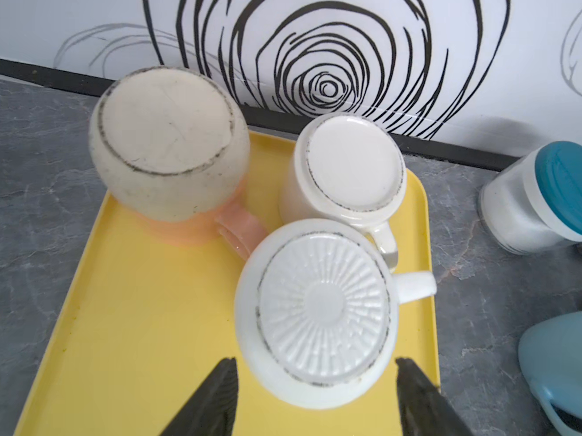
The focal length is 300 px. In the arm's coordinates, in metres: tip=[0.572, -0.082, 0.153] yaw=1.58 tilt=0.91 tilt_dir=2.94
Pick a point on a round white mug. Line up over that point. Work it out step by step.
Round white mug: at (323, 313)
Spot straight below the gripper: (286, 364)
Offset right in the picture: about 0.019 m
Offset up in the picture: about 0.022 m
Picture right, in the arm's axes = (cos(yaw), sin(yaw)) = (cos(1.58), sin(1.58)) = (-0.009, 1.000)
Picture up, in the arm's axes = (-sin(yaw), cos(yaw)) = (-1.000, -0.009)
Move = offset right * picture right + offset up * picture up = 0.019 * (-0.009, 1.000) + 0.022 * (-1.000, -0.009) = (-0.022, 0.019) m
Goal = tip + move = (0.572, -0.082) + (-0.022, 0.019) = (0.550, -0.063) m
Length of the move = sqrt((-0.022)^2 + 0.019^2) = 0.029 m
Already lined up (within 0.02 m)? 0.029 >= 0.02, so no
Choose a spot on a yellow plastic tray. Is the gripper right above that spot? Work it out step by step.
Yellow plastic tray: at (115, 322)
Spot straight below the gripper: (286, 364)
Offset right in the picture: about -0.103 m
Offset up in the picture: about 0.022 m
Picture right, in the arm's axes = (cos(yaw), sin(yaw)) = (cos(1.58), sin(1.58)) = (-0.009, 1.000)
Picture up, in the arm's axes = (-sin(yaw), cos(yaw)) = (-1.000, -0.009)
Move = offset right * picture right + offset up * picture up = -0.103 * (-0.009, 1.000) + 0.022 * (-1.000, -0.009) = (-0.021, -0.103) m
Goal = tip + move = (0.572, -0.082) + (-0.021, -0.103) = (0.551, -0.185) m
Length of the move = sqrt((-0.021)^2 + (-0.103)^2) = 0.105 m
Lined up (within 0.02 m)? 0.105 >= 0.02, so no
